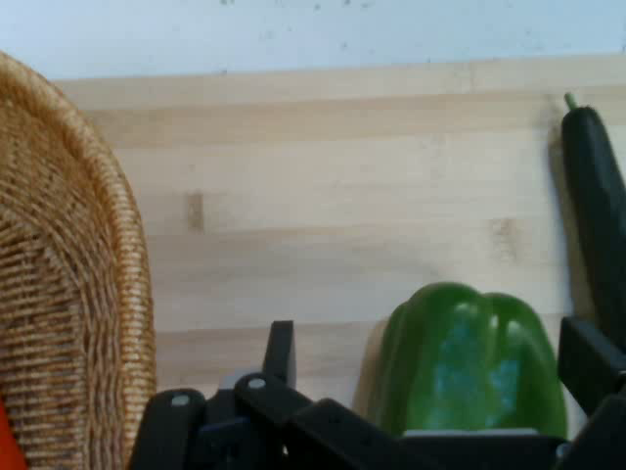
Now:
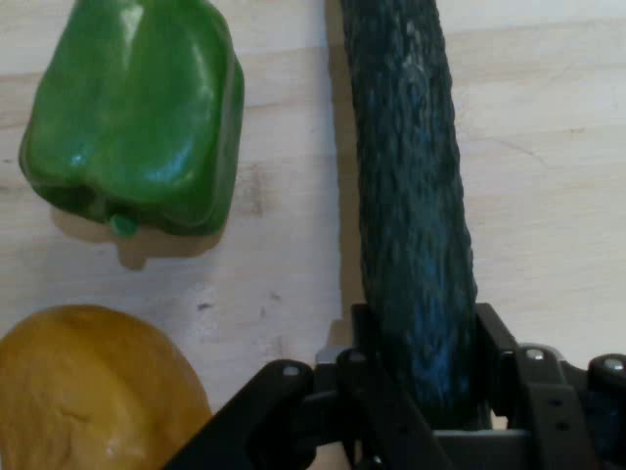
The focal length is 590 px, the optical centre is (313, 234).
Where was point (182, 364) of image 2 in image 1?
out of view
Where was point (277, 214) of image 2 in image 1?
out of view
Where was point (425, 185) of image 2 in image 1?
out of view
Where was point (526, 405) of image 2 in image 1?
on the gripper
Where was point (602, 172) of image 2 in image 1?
out of view
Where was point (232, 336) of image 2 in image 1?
out of view
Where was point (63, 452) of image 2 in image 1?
out of view
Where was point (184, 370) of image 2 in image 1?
out of view
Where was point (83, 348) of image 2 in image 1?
out of view
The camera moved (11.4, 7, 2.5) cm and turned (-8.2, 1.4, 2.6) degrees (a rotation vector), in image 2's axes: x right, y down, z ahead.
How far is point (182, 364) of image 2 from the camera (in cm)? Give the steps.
Same point in image 1: out of view, so can't triangulate
Depth by eye ≈ 19.9 cm
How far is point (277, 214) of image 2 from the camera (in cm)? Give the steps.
Same point in image 1: out of view, so can't triangulate
Depth by eye ≈ 24.0 cm
